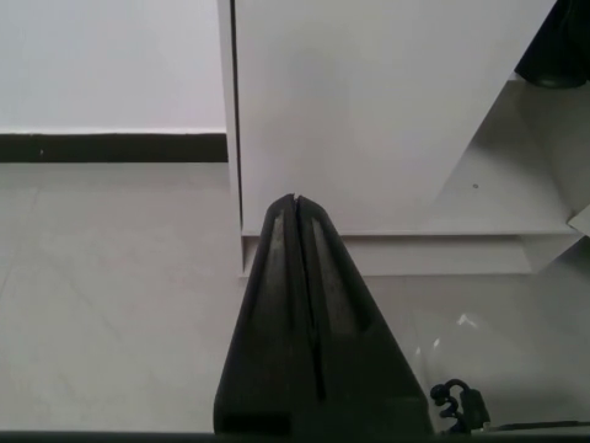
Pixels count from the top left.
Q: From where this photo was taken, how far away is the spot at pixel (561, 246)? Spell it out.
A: Fifty-nine centimetres.
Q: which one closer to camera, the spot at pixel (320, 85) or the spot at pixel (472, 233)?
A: The spot at pixel (320, 85).
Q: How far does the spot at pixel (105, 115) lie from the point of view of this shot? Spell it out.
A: Sixty-three centimetres.
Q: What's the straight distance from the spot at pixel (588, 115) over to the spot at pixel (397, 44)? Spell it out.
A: Thirty-six centimetres.
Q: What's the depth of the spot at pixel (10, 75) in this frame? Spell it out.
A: Fifty-six centimetres.
